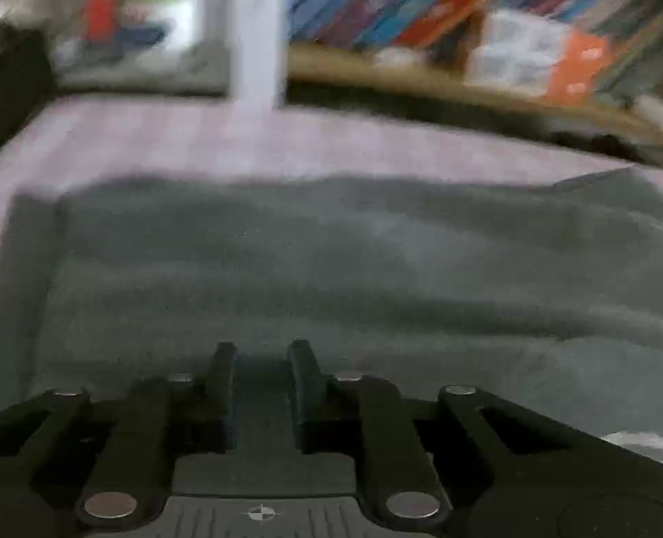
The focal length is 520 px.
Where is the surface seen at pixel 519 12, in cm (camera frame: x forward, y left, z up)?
(43.5, -19.1, 24.3)

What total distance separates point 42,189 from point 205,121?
15.5 centimetres

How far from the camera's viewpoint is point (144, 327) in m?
0.180

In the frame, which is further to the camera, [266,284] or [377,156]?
[377,156]

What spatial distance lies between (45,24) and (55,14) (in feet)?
0.118

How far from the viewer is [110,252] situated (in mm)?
203

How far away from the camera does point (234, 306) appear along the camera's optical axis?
195 mm

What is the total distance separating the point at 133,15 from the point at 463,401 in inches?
19.29

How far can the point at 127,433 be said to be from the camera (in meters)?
0.073

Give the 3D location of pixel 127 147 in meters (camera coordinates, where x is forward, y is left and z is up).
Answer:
(0.352, 0.150, 0.089)

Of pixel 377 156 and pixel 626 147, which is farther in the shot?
pixel 626 147

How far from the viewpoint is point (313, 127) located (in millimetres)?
419

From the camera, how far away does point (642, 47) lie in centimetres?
49.1

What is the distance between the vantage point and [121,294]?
7.43 inches

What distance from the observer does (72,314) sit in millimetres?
178

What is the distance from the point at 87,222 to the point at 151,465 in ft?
0.563

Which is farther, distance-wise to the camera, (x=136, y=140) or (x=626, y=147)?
(x=626, y=147)

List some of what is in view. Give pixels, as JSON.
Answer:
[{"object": "darker band", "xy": [15, 278]}, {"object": "grey garment", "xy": [367, 264]}]
